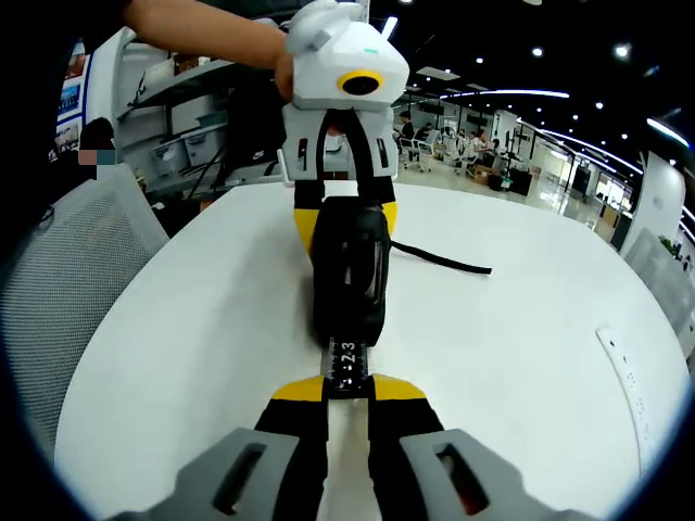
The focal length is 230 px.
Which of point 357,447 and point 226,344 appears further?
point 226,344

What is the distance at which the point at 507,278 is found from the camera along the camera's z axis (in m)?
0.22

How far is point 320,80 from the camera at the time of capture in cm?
10.4

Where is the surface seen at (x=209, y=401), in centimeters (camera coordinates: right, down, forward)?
(-9.2, 8.6, 10.9)

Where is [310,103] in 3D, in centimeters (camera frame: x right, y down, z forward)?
(-2.8, -11.2, 12.5)

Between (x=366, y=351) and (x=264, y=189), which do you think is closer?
(x=366, y=351)

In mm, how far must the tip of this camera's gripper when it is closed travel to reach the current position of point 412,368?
40

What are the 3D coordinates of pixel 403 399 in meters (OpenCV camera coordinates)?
(0.021, 0.053, 0.080)

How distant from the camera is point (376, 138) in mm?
160

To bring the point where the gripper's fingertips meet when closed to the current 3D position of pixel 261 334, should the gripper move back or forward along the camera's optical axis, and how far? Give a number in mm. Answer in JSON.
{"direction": "forward", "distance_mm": 32}

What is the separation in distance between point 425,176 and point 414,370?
4.18 m

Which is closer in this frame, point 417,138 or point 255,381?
point 255,381

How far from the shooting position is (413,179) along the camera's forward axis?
11.570 ft

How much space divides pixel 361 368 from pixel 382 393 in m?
0.04

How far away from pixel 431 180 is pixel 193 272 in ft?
13.00

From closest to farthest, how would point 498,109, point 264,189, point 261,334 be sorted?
point 261,334, point 264,189, point 498,109

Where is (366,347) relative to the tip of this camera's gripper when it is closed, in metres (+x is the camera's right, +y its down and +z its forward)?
(0.006, -0.011, 0.015)

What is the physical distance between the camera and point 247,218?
1.047 feet

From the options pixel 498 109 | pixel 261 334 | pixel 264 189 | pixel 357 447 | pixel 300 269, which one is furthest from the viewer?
pixel 498 109

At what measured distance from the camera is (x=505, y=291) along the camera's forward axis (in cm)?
20.6

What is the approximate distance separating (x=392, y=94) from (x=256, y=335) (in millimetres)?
195

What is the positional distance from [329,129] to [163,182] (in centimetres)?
137.0

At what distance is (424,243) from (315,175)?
16.9cm

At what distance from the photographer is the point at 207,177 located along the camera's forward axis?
895mm

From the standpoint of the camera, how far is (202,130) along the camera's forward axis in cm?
93.5

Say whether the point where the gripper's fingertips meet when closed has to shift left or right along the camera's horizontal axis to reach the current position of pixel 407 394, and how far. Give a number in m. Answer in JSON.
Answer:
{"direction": "right", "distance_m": 0.019}

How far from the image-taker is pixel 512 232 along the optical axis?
12.96 inches
